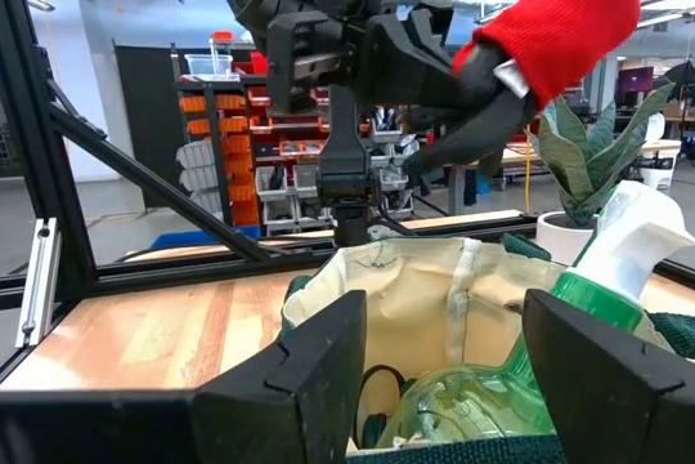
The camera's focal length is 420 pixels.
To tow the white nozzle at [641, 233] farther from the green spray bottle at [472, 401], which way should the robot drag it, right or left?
right

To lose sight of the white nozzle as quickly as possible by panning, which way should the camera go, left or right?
left

